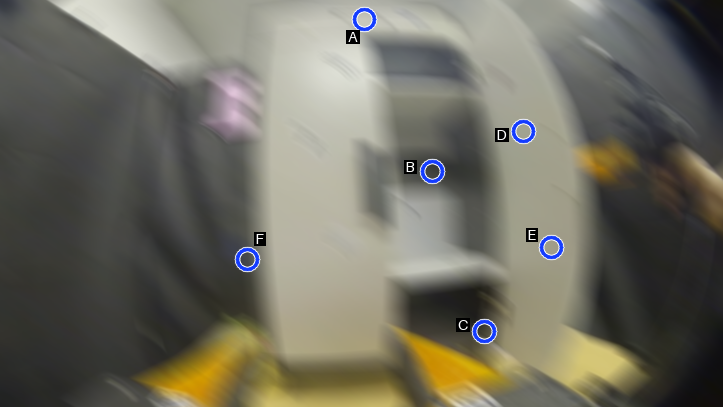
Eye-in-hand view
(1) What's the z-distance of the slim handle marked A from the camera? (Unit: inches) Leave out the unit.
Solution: 22.3
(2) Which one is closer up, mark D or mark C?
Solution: mark D
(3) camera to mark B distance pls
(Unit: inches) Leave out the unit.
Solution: 33.7
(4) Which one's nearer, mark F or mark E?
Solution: mark E
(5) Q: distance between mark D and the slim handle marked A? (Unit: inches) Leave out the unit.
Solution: 20.1
